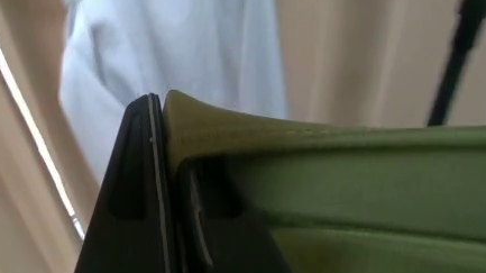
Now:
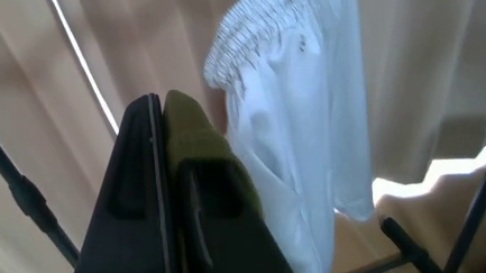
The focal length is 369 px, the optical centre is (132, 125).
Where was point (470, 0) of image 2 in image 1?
[399, 18]
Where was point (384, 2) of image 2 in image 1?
[317, 8]
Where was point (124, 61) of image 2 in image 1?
[33, 32]
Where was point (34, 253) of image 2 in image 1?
out of view
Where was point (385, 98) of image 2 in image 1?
[321, 116]
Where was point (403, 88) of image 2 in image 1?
[339, 107]
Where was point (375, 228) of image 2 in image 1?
hidden
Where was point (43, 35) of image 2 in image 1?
out of view
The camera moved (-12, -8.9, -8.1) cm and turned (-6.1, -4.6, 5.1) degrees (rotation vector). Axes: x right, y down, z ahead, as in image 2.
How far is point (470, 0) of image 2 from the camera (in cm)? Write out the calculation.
Same point in image 1: (399, 18)
Lens distortion: small
Corrected for the turn = (399, 18) rotated by (6.1, 4.6, -5.1) degrees = (446, -63)
Shift in y = -63 - 0 = -63 px
Pixels from centre = -63 - 125 = -188 px
Depth = (focal length * move down - pixels from centre * move ahead) / shift = (369 * (-8.9) - (-188) * (-8.1)) / (-63) = (-3284.1 - 1522.8) / (-63) = -4806.9 / (-63) = 76.3 cm
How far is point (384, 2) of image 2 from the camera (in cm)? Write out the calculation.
Same point in image 1: (317, 8)
Lens distortion: small
Corrected for the turn = (317, 8) rotated by (6.1, 4.6, -5.1) degrees = (351, -63)
Shift in y = -63 - 2 = -65 px
Pixels from centre = -63 - 125 = -188 px
Depth = (focal length * move down - pixels from centre * move ahead) / shift = (369 * (-8.9) - (-188) * (-8.1)) / (-65) = (-3284.1 - 1522.8) / (-65) = -4806.9 / (-65) = 74.0 cm
